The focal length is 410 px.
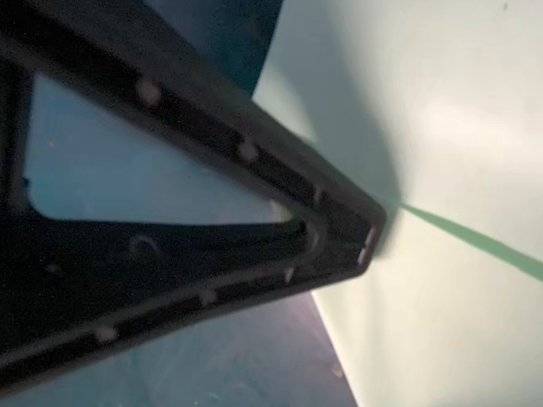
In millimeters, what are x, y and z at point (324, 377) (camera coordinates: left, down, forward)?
(-14, 41, 101)

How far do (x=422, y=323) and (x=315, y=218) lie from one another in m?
0.033

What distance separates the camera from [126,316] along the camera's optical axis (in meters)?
0.069

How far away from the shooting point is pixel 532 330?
6.7 centimetres

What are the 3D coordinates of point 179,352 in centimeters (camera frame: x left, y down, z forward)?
(2.6, 4.3, 13.5)

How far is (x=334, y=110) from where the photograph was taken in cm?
9.0

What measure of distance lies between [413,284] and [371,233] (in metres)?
0.014

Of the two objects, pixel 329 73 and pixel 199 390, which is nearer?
pixel 329 73

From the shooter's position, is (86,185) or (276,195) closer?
(276,195)

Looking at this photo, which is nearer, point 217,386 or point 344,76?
point 344,76

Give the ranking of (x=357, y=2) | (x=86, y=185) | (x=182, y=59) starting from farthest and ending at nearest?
(x=86, y=185) > (x=357, y=2) > (x=182, y=59)

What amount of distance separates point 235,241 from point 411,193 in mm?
36

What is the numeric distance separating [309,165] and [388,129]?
2.3 centimetres

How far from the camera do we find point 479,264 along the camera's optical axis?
7.3 cm

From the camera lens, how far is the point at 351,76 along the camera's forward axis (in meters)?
0.086

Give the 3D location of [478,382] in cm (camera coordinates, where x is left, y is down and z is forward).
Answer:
(-4.3, 3.5, 7.5)

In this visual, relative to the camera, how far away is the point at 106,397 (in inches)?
6.46

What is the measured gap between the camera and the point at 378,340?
0.294ft

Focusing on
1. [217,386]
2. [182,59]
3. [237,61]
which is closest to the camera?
[182,59]

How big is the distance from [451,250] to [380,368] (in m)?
0.033

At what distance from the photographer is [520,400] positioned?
0.229ft

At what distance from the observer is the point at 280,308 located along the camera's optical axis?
0.352 feet
